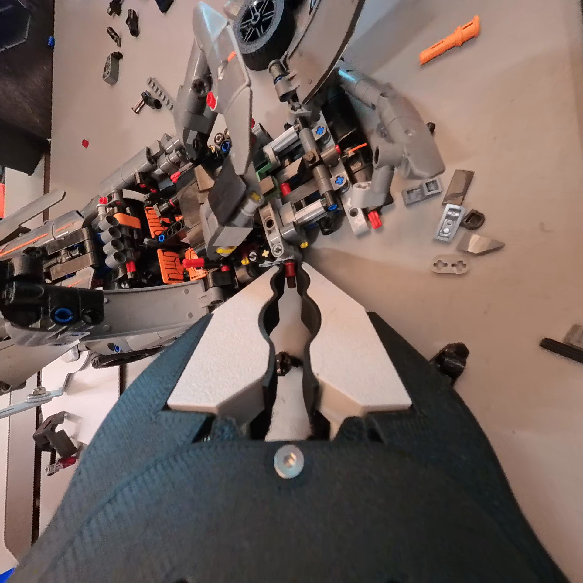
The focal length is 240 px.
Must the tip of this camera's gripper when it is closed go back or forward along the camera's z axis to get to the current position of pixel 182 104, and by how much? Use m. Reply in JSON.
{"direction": "back", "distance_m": 0.043}

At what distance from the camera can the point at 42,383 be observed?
0.305m

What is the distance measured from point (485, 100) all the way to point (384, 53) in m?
0.062

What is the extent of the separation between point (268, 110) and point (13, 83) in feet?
1.254

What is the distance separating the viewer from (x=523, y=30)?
10.8 centimetres

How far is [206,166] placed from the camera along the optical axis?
0.137 metres

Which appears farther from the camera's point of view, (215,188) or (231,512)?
(215,188)

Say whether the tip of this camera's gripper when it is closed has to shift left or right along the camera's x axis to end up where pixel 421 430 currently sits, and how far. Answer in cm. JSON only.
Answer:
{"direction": "right", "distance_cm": 3.1}

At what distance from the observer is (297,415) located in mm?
150

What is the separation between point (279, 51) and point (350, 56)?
0.170ft

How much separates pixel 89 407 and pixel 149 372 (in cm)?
26.6

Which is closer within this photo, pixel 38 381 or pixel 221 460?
pixel 221 460

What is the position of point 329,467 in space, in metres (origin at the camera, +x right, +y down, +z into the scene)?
(0.007, 0.035, 0.048)

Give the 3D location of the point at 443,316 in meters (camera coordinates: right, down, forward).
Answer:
(0.073, 0.012, 0.117)

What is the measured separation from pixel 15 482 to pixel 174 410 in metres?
0.505

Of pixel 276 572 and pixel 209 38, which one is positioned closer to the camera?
pixel 276 572

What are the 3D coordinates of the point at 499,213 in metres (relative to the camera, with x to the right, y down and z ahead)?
(0.093, -0.035, 0.109)

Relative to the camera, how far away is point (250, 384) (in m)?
0.068

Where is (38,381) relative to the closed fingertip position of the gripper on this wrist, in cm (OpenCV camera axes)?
(-33.3, 13.4, 17.0)

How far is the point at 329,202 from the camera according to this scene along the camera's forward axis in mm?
125

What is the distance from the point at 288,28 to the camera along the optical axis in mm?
158

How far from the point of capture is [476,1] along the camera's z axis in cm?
11.6

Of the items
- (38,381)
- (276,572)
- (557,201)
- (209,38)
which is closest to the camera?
(276,572)

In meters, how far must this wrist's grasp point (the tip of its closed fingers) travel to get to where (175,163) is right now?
0.103

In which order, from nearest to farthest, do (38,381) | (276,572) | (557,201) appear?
(276,572) < (557,201) < (38,381)

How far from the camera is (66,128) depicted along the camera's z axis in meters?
0.313

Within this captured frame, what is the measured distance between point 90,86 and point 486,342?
0.456m
